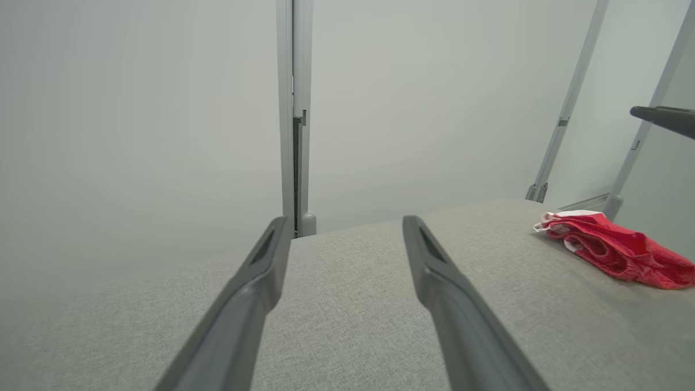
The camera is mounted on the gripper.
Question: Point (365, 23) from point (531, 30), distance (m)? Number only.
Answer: 0.541

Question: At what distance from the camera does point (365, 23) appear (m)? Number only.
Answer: 0.613

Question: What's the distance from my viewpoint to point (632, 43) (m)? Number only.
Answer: 0.986

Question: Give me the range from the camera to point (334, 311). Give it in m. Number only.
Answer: 0.271

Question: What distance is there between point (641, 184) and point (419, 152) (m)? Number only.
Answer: 0.855

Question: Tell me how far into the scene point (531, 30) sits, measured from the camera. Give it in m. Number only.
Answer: 0.803

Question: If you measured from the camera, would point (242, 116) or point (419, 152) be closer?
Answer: point (242, 116)

